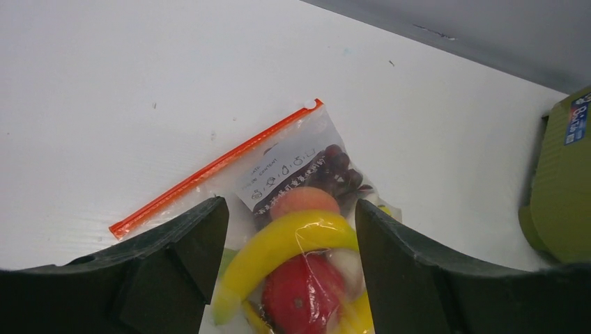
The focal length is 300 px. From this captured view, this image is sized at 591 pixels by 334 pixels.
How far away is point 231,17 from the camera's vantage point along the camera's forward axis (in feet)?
1.406

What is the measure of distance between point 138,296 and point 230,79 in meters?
0.356

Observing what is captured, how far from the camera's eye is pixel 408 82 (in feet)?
1.657

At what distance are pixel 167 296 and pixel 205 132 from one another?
0.291 m

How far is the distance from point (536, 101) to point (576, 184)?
0.917ft

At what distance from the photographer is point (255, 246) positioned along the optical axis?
0.846 ft

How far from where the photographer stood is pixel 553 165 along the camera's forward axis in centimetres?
47.3

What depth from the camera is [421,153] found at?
0.462 m

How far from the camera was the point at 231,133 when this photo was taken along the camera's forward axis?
1.211 feet

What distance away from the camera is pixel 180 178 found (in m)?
0.331

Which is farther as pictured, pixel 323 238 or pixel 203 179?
pixel 203 179

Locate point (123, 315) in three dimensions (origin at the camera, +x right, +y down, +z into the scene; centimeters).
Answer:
(-4.0, 3.3, 6.8)

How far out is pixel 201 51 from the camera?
1.289 feet

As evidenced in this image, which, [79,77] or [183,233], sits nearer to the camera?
[183,233]

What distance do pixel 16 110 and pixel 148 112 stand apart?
0.393 ft

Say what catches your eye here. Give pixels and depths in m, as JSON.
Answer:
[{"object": "orange-red zipper", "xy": [217, 168], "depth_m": 0.347}]

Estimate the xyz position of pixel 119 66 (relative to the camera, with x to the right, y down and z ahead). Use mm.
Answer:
(-210, -122, 350)

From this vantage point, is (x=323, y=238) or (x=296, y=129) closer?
(x=323, y=238)
